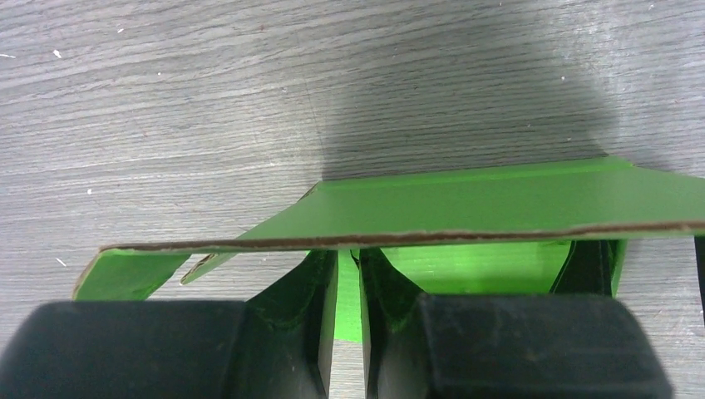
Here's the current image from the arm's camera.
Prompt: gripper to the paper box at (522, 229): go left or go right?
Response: Right

